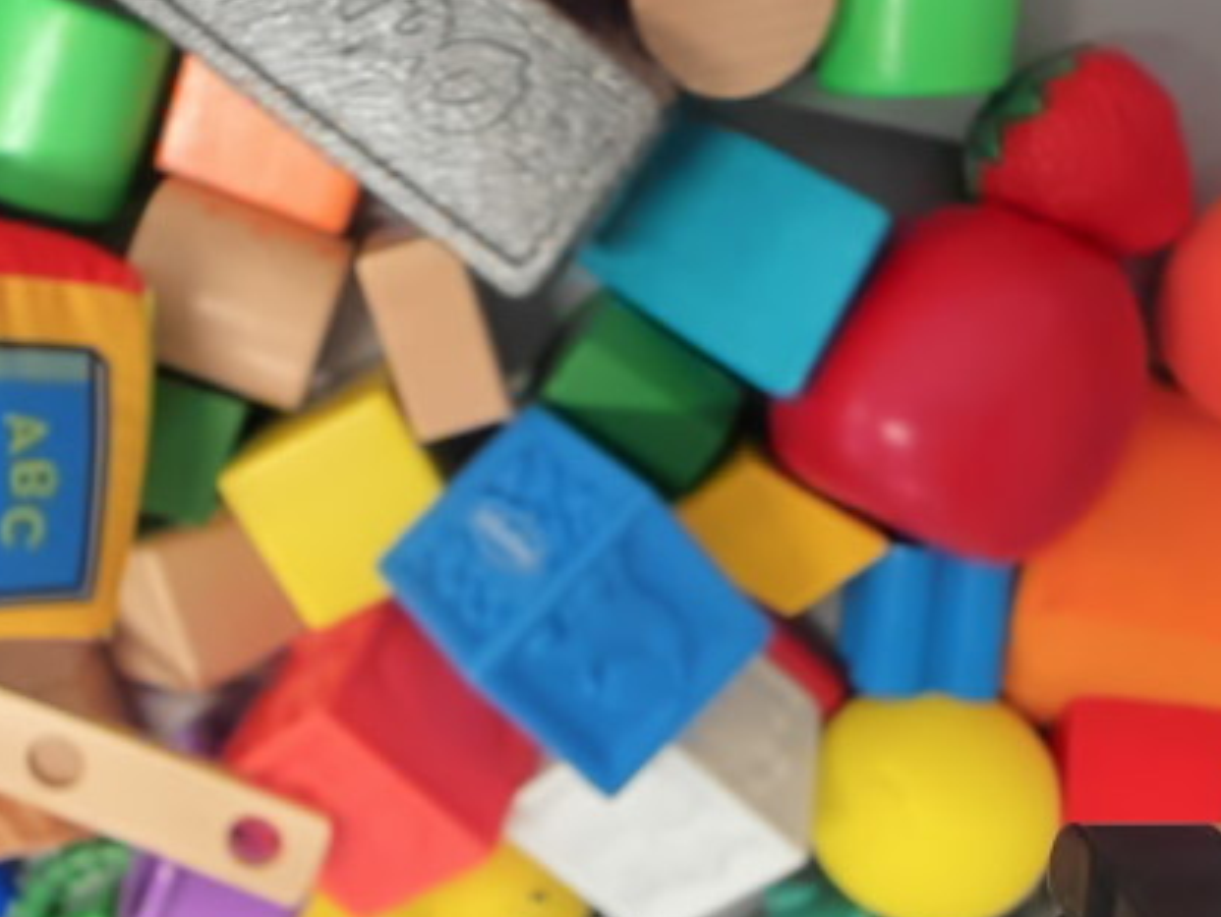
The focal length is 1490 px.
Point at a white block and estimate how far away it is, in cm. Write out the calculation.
Location: (706, 830)
Endpoints: (560, 878), (815, 749)
Size in the image = √((815 - 560)² + (878 - 749)²) = 286 px
Real size ≈ 7.0 cm
Distance from the camera = focal length × real size / size in the image = 1490 × 7.0 / 286 = 36.5 cm
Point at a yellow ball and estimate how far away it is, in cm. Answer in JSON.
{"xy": [942, 794], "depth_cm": 35.7}
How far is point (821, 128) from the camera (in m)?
0.358
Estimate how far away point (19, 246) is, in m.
0.294
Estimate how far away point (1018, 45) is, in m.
0.353
